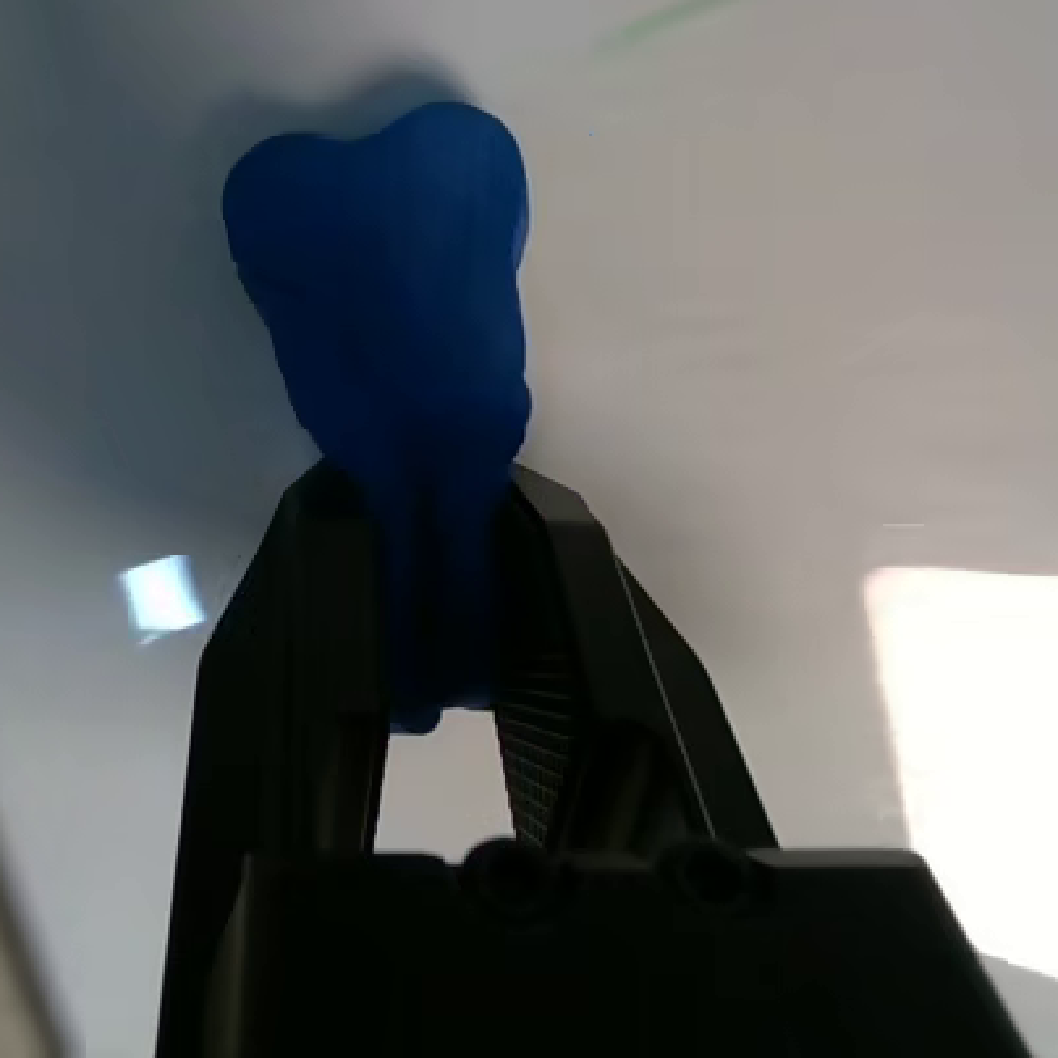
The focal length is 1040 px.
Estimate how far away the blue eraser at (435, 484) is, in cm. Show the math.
Actual span ≈ 7.2 cm
Endpoints: (363, 140), (482, 706)
Span in the image = √((482 − 363)² + (706 − 140)²) = 578 px
Distance from the camera = focal length × actual span ÷ span in the image = 1040 × 7.2 ÷ 578 = 13.0 cm
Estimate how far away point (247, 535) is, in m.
0.16
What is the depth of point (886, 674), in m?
0.17
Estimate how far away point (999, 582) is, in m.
0.17
